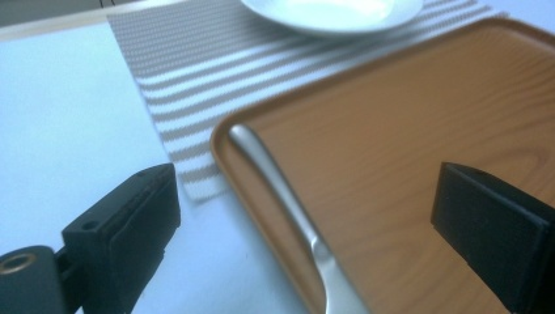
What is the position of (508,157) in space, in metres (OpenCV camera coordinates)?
(0.170, 0.000, 0.208)

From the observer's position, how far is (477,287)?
15.0 cm

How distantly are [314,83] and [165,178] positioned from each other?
0.604 feet

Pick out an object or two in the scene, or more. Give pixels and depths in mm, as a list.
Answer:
- knife (288, 209): 174 mm

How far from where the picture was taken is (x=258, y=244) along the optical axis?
6.53 inches

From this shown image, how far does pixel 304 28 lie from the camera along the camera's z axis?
263 mm

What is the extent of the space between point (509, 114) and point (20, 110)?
1.328 ft

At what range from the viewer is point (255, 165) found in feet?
0.64

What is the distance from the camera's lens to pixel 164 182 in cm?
8.1

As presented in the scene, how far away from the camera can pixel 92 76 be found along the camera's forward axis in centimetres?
25.9

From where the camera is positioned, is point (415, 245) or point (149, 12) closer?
point (415, 245)

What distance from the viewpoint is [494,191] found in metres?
0.07

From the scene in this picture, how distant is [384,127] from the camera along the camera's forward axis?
223 millimetres

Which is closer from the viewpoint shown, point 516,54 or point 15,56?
point 15,56

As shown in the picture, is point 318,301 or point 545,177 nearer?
point 318,301

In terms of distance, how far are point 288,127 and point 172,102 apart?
0.334ft

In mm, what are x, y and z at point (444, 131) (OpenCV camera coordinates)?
(132, -20, 223)

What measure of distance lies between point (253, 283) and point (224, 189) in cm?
6.3
